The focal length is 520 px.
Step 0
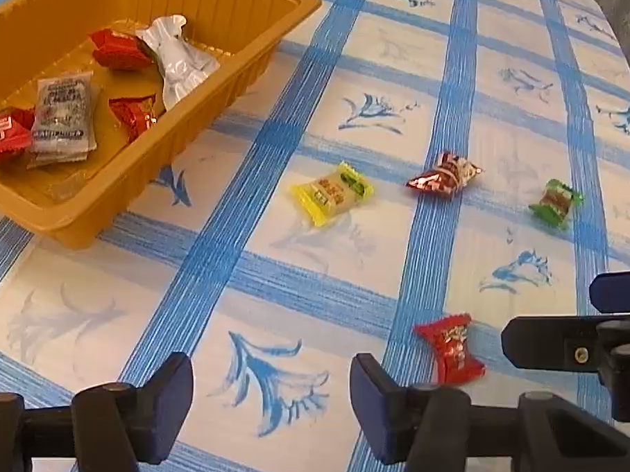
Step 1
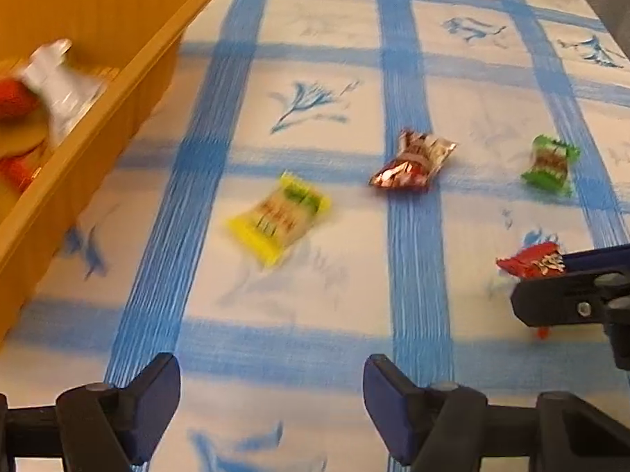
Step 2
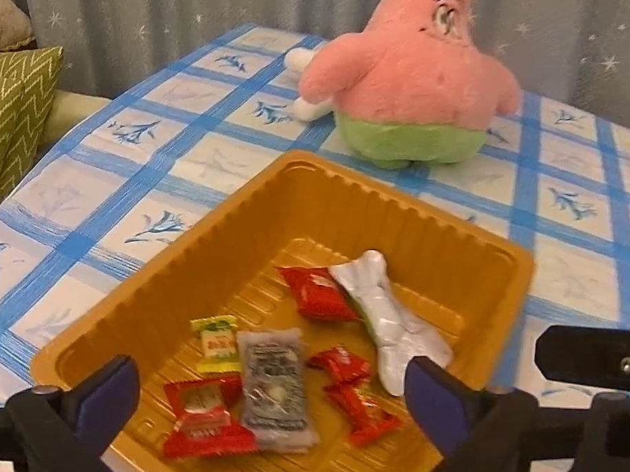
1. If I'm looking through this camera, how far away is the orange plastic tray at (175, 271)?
The orange plastic tray at (175, 271) sits about 32.8 centimetres away.
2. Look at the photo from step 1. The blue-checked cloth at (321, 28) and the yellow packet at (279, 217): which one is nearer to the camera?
The yellow packet, it seems.
